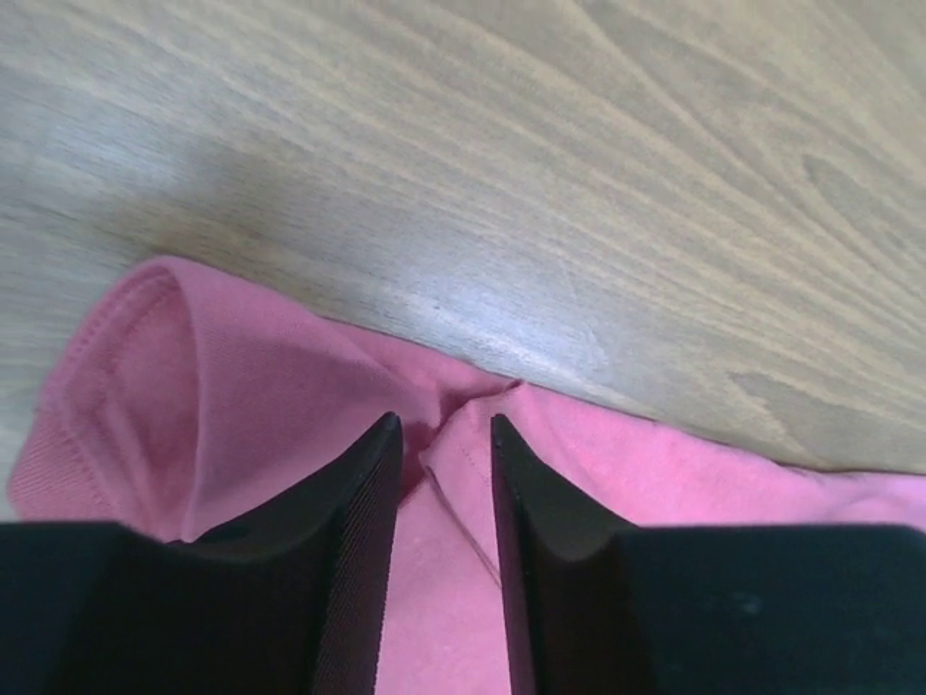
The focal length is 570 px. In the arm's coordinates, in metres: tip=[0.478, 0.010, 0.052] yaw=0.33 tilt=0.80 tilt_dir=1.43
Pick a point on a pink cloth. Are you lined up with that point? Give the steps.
Pink cloth: pixel (200, 391)
Spot straight below the gripper: (405, 399)
Gap right in the picture ≈ -0.057 m
Gap up in the picture ≈ 0.009 m
Picture right, in the arm's axes = (cos(yaw), sin(yaw)) = (cos(0.33), sin(0.33)) = (0.946, 0.324)
Picture up, in the arm's axes = (-sin(yaw), cos(yaw)) = (-0.324, 0.946)
Move = gap right × picture right + gap up × picture up = -0.057 × (0.946, 0.324) + 0.009 × (-0.324, 0.946) = (-0.057, -0.010) m
Target = tip + move = (0.478, 0.010) + (-0.057, -0.010) = (0.421, 0.000) m
Distance to move = √((-0.057)² + (-0.010)²) = 0.058 m
Lined up (within 0.02 m)? 0.058 ≥ 0.02, so no
